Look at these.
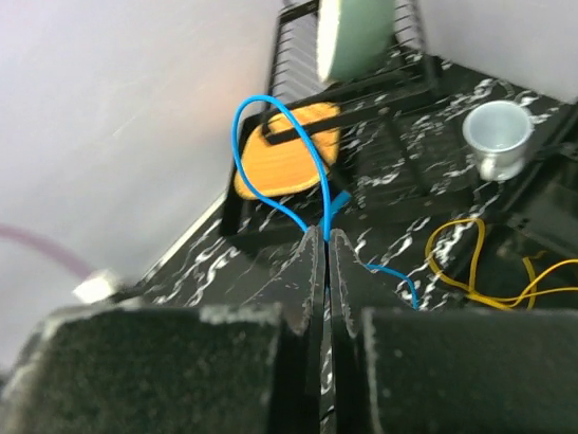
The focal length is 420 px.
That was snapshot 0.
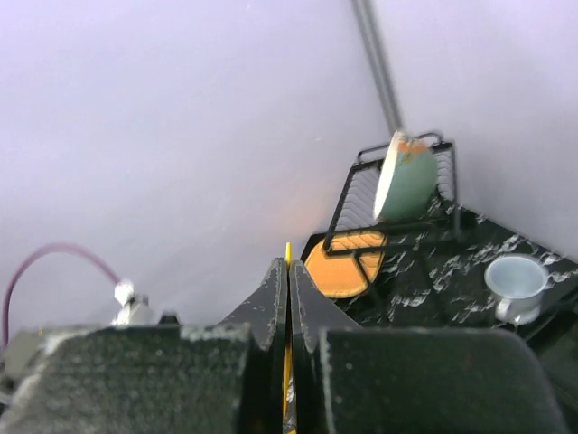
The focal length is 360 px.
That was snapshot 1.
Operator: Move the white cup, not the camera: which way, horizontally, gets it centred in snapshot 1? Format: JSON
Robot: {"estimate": "left"}
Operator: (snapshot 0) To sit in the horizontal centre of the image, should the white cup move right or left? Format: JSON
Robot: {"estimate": "left"}
